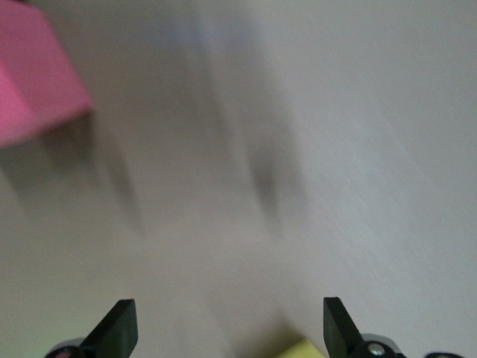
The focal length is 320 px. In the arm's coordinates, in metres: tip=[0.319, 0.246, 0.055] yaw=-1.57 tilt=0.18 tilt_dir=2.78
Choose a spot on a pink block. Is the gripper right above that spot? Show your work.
Pink block: pixel (37, 92)
Where the gripper would land: (241, 247)
Error right in the picture ≈ -0.095 m
Error up in the picture ≈ 0.105 m
Picture right, in the arm's axes = (cos(yaw), sin(yaw)) = (cos(-1.57), sin(-1.57)) = (0.001, -1.000)
Picture up, in the arm's axes = (-sin(yaw), cos(yaw)) = (1.000, 0.001)
Move = error right × picture right + error up × picture up = -0.095 × (0.001, -1.000) + 0.105 × (1.000, 0.001) = (0.105, 0.095) m
Goal = tip + move = (0.319, 0.246) + (0.105, 0.095) = (0.424, 0.341) m
Length of the move = √(0.105² + 0.095²) = 0.142 m
Lined up (within 0.02 m)? 0.142 ≥ 0.02, so no
